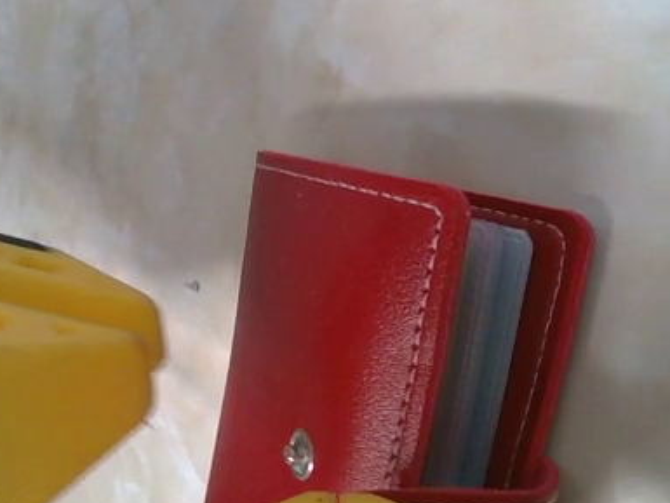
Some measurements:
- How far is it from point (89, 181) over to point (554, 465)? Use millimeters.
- 194 mm
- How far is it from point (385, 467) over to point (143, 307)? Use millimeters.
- 63 mm
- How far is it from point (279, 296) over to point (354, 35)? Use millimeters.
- 63 mm
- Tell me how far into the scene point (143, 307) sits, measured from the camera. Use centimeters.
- 13.9 cm
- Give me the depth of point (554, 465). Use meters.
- 0.114 m
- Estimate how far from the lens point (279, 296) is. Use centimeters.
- 13.5 cm
